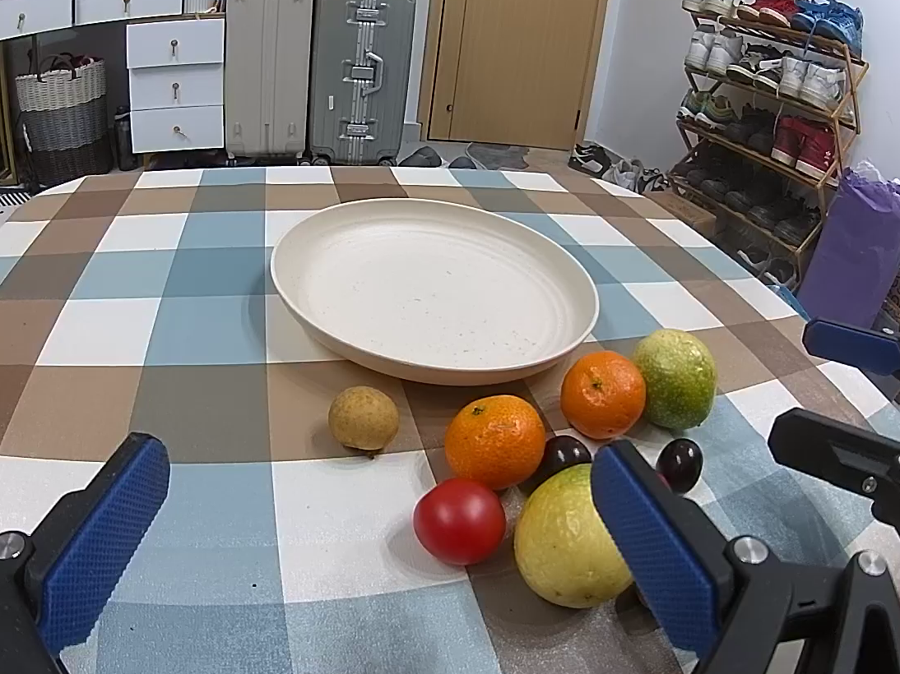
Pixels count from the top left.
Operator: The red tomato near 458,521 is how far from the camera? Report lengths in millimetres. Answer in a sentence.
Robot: The red tomato near 458,521 sits 148 millimetres from the camera.
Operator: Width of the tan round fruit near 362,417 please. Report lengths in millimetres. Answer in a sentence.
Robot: The span of the tan round fruit near 362,417 from edge to edge is 28 millimetres.
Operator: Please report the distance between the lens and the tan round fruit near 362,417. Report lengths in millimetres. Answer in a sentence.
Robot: Measured from the camera, the tan round fruit near 362,417 is 189 millimetres away.
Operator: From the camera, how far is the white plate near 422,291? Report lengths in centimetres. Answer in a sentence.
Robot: From the lens, the white plate near 422,291 is about 30.2 centimetres away.
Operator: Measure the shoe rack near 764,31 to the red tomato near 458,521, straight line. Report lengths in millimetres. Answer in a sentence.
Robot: The real-world distance between the shoe rack near 764,31 and the red tomato near 458,521 is approximately 2100 millimetres.
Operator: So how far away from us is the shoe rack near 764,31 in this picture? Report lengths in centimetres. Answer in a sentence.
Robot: In camera coordinates, the shoe rack near 764,31 has a depth of 129.0 centimetres.
